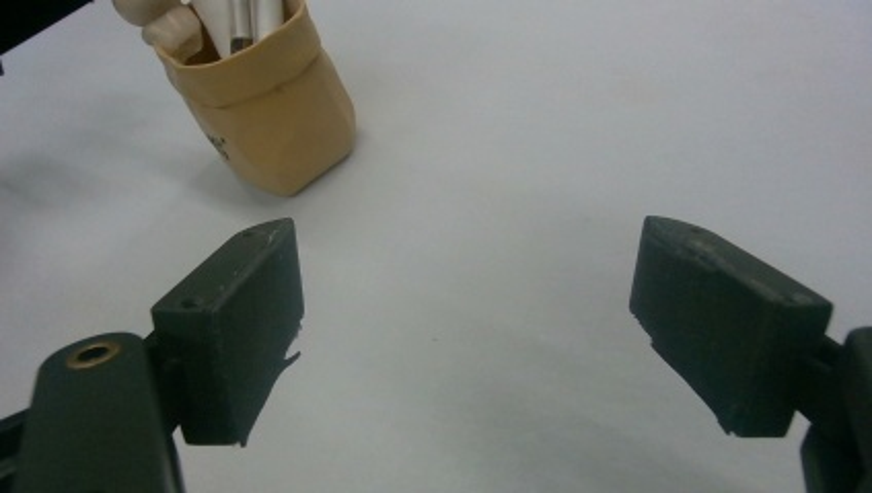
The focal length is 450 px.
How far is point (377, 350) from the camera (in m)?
0.170
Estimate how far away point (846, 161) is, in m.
0.183
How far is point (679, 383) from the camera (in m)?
0.144
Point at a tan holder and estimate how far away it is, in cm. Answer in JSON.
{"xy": [268, 99], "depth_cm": 18.9}
